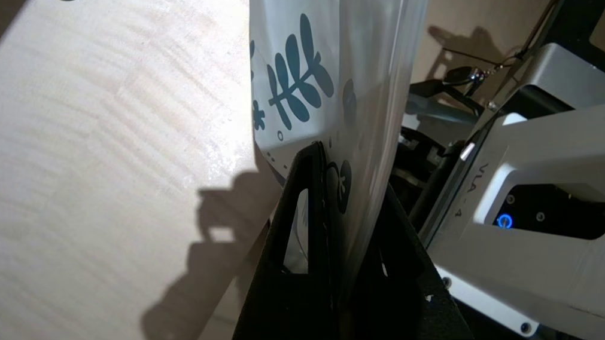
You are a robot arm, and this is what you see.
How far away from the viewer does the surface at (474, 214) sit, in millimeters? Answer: 357mm.
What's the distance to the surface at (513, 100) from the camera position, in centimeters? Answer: 40.8cm.
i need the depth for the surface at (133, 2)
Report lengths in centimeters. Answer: 25.9cm.
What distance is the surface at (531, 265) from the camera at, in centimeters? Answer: 25.3cm.
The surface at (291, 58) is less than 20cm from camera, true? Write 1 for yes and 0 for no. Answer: 1
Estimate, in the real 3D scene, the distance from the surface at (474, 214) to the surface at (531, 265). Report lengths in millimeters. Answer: 107mm.
